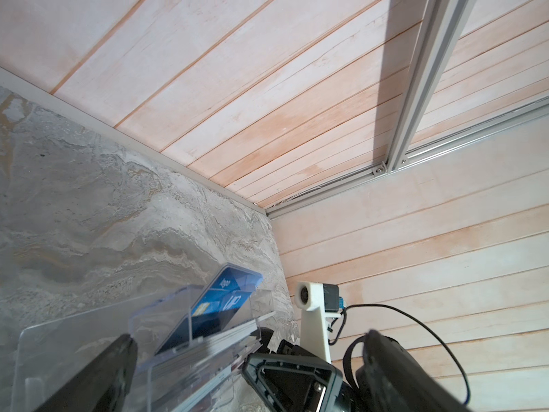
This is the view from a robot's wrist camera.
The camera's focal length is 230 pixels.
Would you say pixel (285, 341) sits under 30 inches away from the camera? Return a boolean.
True
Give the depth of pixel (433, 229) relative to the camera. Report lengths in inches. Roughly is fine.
27
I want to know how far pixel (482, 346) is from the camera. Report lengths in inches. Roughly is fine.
24
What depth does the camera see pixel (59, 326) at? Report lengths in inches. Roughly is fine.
6
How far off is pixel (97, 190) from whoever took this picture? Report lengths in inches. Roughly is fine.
8
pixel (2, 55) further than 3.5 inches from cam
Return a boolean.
True
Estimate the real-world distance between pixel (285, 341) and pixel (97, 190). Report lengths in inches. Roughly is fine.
11
